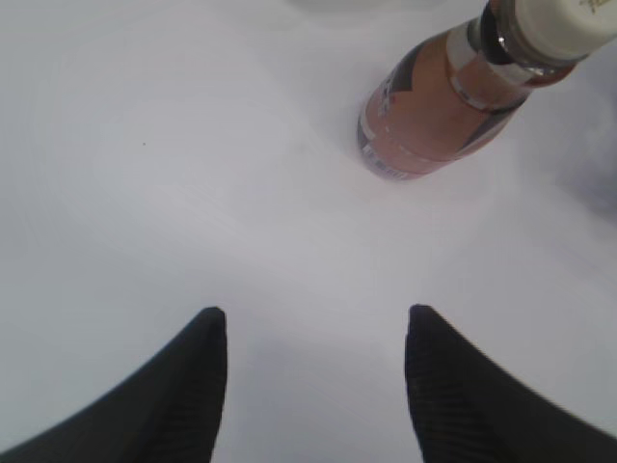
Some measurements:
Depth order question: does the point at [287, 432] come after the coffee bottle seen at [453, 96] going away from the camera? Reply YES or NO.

YES

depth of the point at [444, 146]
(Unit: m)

Depth: 0.209 meters.

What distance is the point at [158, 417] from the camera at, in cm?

Depth: 7.3 centimeters.

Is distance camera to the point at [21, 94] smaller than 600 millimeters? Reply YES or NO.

YES

